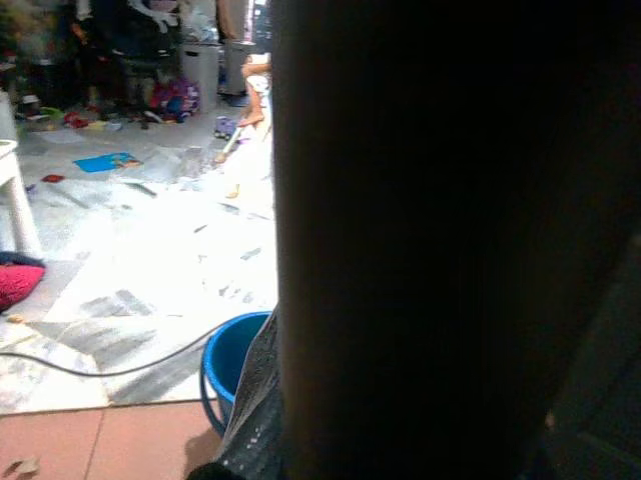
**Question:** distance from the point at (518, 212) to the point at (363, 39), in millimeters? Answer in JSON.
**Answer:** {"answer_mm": 39}

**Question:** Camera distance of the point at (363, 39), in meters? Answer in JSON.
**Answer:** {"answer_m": 0.066}

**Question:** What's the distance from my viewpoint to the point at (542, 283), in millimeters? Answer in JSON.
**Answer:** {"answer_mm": 70}

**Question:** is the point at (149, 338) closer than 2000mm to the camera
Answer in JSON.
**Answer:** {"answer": true}

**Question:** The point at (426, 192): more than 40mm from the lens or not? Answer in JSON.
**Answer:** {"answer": true}

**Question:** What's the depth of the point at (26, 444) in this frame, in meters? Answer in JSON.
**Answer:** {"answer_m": 0.844}

